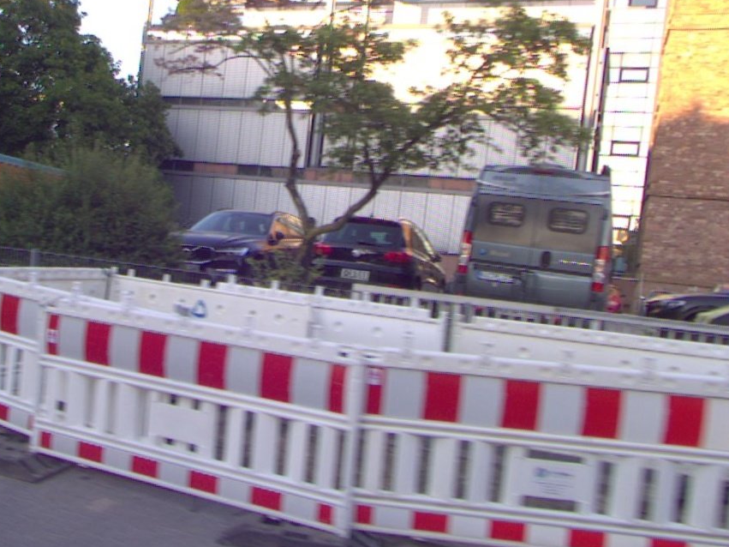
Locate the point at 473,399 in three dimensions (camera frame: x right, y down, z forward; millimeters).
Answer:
(540, 630, 4518)

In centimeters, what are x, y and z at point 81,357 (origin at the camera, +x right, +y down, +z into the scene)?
(-172, 49, 494)

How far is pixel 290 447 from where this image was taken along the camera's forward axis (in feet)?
23.6

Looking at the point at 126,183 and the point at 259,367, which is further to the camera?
the point at 126,183

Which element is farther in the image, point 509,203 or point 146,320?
point 509,203

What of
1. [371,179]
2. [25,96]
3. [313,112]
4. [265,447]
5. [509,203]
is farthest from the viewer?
[25,96]

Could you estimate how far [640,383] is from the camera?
22.7 ft

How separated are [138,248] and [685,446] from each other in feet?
26.6

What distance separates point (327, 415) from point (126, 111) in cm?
3862

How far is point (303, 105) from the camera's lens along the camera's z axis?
26.8ft

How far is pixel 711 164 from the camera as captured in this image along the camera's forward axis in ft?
142

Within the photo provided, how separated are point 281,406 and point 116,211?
7217 mm

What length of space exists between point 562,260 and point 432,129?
3.47 m

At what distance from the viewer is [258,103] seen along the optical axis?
8.96 m

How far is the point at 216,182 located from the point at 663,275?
78.9 ft

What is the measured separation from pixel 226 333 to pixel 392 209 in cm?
3964

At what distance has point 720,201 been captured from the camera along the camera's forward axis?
142ft

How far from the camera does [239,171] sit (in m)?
49.1

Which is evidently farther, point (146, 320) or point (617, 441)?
point (146, 320)

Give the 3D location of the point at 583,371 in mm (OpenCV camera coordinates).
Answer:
(1657, 738, 6962)

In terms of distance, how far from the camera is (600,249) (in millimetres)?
12466

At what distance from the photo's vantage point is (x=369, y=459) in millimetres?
7004

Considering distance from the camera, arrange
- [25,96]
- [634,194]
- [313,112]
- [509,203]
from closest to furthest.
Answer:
1. [313,112]
2. [509,203]
3. [25,96]
4. [634,194]
